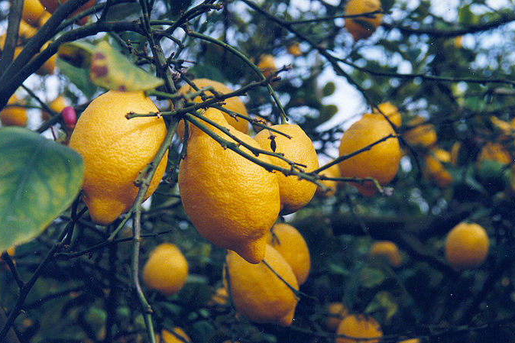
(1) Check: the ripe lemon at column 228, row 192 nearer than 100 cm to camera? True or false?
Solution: True
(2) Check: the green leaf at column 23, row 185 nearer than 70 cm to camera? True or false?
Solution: True
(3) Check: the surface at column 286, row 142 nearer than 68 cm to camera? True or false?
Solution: True
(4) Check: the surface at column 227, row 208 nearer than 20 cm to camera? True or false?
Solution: False
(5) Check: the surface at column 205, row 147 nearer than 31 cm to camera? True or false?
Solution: False
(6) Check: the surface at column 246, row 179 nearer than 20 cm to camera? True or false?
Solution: False
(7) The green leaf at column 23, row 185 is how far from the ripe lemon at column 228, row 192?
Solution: 13.7 cm
